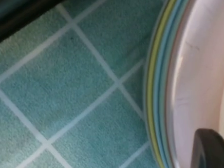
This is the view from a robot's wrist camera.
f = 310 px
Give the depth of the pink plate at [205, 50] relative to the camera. 6.1 in
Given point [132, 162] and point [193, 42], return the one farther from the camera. Point [132, 162]
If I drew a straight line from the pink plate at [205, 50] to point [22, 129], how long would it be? 3.8 in
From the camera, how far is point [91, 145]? 6.5 in
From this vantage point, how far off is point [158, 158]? 6.0 in
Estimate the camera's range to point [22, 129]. 6.0 in
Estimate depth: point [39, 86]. 6.0 in
